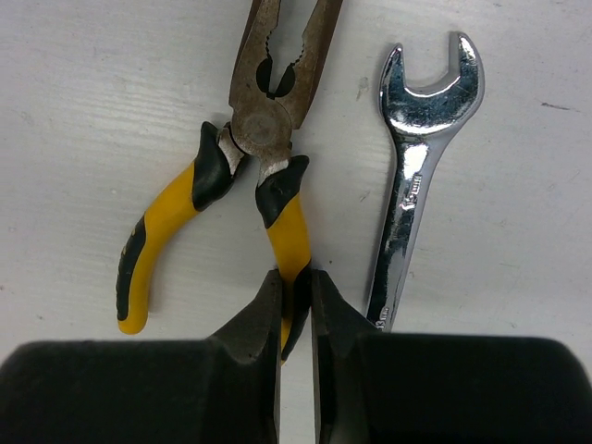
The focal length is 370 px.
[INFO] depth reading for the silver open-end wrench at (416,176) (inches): 5.0
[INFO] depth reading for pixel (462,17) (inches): 4.1
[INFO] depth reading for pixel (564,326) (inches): 6.5
